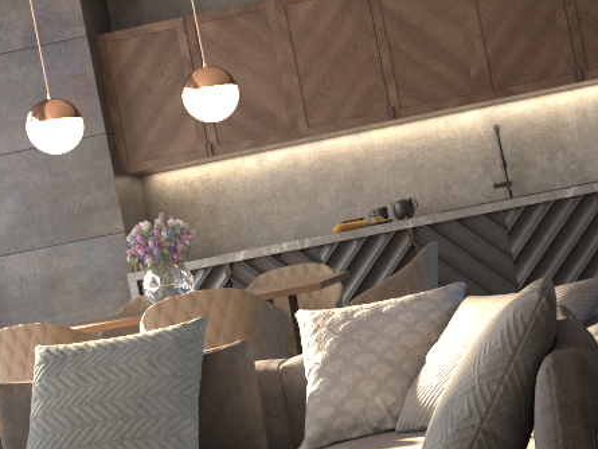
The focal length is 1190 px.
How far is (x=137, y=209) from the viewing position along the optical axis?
7.57m

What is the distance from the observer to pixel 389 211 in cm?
744

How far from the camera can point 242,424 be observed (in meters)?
3.42

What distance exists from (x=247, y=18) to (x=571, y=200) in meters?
2.24

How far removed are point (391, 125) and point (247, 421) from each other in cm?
424

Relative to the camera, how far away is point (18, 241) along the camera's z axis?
738 cm

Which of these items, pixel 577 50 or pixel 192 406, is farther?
pixel 577 50

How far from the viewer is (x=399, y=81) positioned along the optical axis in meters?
7.07

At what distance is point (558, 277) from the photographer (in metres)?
6.70

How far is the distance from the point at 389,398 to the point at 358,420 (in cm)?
10

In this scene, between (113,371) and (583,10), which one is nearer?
(113,371)

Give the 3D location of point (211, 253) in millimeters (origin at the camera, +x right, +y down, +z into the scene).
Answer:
(-550, 185, 7662)

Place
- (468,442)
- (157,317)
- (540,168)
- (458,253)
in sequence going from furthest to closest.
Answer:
(540,168)
(458,253)
(157,317)
(468,442)

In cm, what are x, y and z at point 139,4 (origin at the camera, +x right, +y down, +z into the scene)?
(-101, -140, 772)

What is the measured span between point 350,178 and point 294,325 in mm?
2355

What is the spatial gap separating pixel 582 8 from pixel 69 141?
10.6 ft

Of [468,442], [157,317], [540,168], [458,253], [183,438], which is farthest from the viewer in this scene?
[540,168]

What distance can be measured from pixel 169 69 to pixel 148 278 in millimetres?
2520

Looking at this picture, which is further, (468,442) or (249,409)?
(249,409)

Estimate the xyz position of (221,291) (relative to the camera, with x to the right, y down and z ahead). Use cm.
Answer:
(-27, 24, 429)

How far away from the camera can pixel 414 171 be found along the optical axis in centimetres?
741

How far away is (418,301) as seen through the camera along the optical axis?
134 inches

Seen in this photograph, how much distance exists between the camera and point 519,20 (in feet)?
22.7
